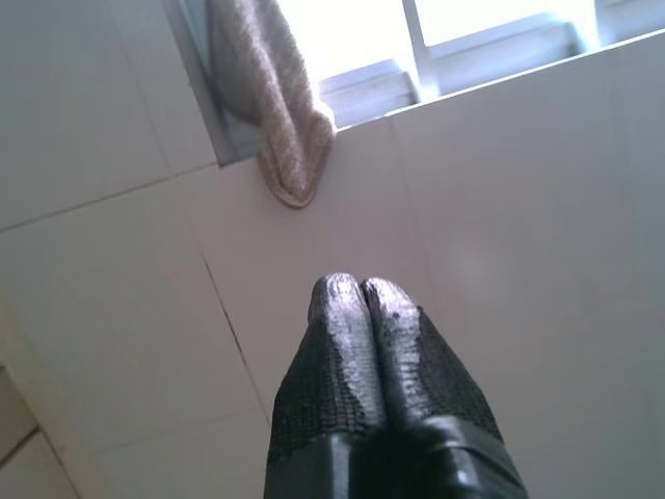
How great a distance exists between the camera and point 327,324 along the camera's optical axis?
0.071 metres

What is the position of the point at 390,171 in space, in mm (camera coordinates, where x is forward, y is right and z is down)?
(395, 50, -73)

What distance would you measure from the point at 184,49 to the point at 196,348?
28.7 centimetres

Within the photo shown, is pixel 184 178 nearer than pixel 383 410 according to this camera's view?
No

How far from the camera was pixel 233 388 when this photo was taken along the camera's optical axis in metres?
0.450

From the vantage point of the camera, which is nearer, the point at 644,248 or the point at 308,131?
the point at 308,131

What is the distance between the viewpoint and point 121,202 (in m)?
0.395

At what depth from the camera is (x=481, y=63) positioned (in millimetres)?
454

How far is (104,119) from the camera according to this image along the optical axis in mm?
376

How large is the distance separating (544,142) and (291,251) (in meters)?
0.260

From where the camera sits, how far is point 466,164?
39.7 cm

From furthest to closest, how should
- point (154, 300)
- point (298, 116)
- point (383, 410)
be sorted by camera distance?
point (154, 300) > point (298, 116) > point (383, 410)

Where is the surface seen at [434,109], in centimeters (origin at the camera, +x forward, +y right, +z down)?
(38.6, 9.0, -12.7)

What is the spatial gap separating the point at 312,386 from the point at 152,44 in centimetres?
39.0

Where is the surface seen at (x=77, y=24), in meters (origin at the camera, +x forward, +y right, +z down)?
(0.357, -0.219, -0.190)

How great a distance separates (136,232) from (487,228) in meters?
0.339

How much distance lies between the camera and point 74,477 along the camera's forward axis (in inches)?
18.25

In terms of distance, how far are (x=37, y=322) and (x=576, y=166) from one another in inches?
21.70

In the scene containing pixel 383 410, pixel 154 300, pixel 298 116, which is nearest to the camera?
pixel 383 410

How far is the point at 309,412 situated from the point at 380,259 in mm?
360

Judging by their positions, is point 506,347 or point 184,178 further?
point 506,347

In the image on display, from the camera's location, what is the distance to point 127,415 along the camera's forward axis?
45.4 cm

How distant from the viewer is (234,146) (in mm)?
411
